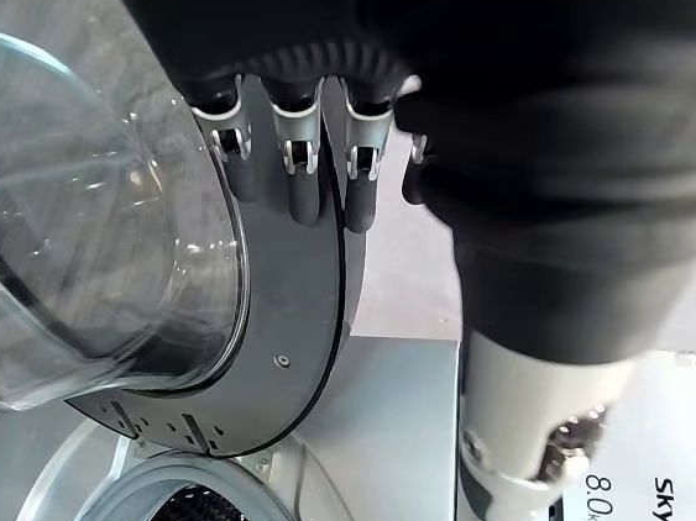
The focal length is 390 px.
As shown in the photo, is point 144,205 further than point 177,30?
Yes

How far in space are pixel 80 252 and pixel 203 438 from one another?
15.8cm

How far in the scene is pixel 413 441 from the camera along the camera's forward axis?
28.6 centimetres

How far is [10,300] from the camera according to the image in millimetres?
216

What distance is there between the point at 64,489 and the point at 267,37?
1.735ft

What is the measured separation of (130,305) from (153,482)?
0.271 m

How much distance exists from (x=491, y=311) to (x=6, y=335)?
26.1 cm

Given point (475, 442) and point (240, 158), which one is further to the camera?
point (240, 158)

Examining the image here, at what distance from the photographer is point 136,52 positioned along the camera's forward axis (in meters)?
0.168

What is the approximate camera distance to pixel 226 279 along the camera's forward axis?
0.196 m

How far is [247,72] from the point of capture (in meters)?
0.079

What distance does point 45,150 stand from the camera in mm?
204

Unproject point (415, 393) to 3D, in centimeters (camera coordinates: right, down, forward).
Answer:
(5.3, 10.5, 29.8)

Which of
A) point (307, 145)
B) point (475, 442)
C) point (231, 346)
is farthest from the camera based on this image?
point (231, 346)

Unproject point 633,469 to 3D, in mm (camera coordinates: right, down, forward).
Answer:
(177, 130, 232)

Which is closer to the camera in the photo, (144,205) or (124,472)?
(144,205)

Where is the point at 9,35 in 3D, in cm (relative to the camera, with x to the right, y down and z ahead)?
(-15.5, -10.3, 18.1)

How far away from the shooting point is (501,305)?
70mm

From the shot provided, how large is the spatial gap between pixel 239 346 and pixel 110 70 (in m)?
0.147

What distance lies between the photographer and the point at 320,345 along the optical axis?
19.8 cm

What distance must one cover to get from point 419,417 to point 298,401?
0.109m

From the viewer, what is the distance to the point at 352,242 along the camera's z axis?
16.5cm

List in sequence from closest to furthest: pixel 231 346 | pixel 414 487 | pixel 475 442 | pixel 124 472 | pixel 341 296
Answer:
pixel 475 442 < pixel 341 296 < pixel 231 346 < pixel 414 487 < pixel 124 472
